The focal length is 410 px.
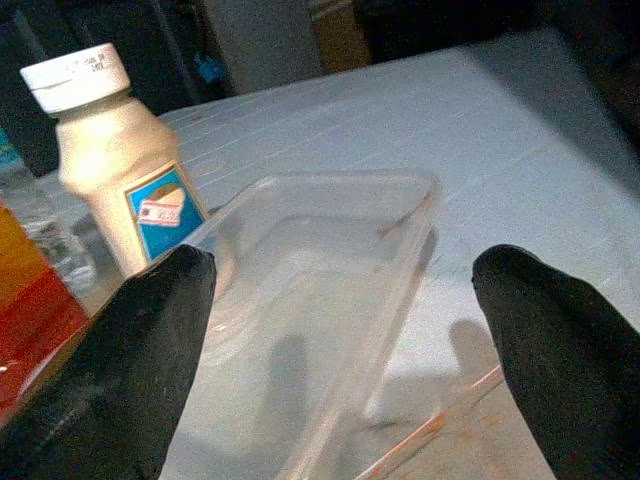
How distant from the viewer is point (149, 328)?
0.066 metres

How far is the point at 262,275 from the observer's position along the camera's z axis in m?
0.230

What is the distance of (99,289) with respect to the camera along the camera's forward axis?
0.853 feet

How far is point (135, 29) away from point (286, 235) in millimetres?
881

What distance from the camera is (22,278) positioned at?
0.164 m

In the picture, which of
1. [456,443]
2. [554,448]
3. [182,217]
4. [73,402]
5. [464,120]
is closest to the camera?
[73,402]

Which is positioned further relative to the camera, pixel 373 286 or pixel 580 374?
pixel 373 286

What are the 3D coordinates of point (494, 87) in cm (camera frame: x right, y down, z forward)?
(17.3, -14.6, 40.0)

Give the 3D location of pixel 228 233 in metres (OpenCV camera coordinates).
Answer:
(-0.050, -0.001, 0.225)

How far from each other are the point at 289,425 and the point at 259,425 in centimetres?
1.2

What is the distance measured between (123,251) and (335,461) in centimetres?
12.6

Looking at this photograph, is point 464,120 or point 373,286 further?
point 464,120

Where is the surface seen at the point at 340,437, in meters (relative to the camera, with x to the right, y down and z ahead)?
(0.007, 0.070, 0.139)

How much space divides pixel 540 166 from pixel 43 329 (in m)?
0.278

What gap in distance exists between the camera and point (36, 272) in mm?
170

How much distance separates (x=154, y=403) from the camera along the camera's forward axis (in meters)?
0.068

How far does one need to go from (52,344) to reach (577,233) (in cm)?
24.1

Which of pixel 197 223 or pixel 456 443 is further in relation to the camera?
pixel 197 223

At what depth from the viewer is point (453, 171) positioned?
0.275 m

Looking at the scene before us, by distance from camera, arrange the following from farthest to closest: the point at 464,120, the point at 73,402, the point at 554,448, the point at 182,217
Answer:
the point at 464,120 → the point at 182,217 → the point at 554,448 → the point at 73,402

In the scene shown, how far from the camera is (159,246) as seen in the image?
0.186 meters

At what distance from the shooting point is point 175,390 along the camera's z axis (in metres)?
0.077

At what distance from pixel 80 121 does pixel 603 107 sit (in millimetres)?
335
